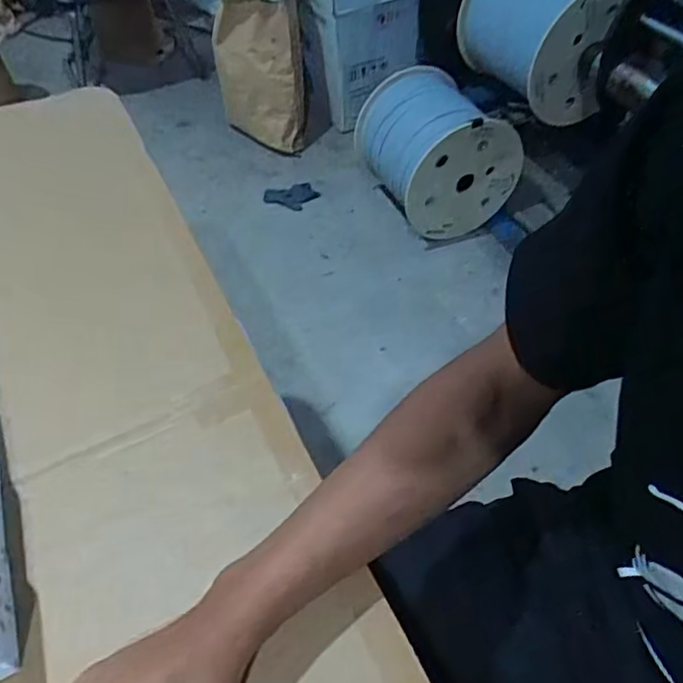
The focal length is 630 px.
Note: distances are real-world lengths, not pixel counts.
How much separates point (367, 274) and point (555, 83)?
0.654m

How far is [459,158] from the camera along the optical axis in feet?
5.163

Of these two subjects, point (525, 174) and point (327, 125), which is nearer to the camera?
point (525, 174)

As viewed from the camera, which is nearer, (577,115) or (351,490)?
(351,490)

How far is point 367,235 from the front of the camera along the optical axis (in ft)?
5.744

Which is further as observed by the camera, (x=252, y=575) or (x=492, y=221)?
(x=492, y=221)

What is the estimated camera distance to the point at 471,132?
1.530 m

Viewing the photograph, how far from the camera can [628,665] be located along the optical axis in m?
0.418

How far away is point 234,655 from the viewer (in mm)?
367

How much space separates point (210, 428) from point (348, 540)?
182 mm

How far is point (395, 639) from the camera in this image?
41.4cm

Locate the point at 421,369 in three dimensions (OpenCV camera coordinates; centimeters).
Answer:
(18.9, 6.6, 148.0)

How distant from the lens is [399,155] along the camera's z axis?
5.256 ft

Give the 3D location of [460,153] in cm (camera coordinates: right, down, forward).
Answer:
(29.6, -46.9, 156.2)

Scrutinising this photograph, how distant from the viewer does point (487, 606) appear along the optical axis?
496 mm

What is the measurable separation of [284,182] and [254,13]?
49.3 cm

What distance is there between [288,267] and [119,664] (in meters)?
1.357

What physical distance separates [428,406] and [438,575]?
17.3cm

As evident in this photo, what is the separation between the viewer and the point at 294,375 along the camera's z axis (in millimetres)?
1437

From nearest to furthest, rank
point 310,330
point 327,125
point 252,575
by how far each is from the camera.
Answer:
point 252,575 < point 310,330 < point 327,125

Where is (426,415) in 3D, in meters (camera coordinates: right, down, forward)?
(0.058, 0.051, 0.430)

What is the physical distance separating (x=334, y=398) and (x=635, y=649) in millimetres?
1013

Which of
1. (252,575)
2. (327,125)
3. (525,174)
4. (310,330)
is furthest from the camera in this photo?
(327,125)
